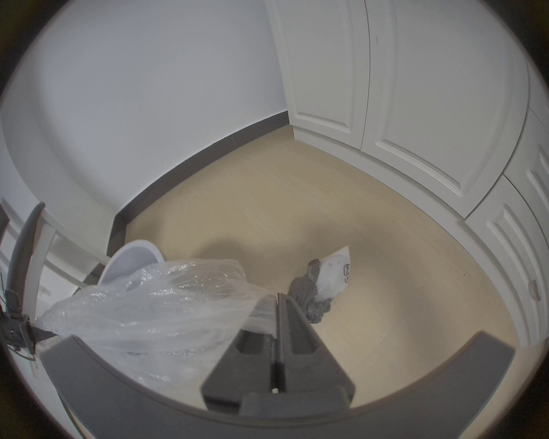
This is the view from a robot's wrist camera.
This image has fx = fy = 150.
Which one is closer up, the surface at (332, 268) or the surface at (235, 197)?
the surface at (332, 268)

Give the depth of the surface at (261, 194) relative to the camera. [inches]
approximately 20.8 inches

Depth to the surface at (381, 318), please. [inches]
approximately 9.5 inches

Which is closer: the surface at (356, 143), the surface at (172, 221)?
the surface at (356, 143)

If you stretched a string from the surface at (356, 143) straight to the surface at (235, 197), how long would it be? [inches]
approximately 18.9 inches

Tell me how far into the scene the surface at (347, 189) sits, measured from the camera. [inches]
approximately 18.3 inches

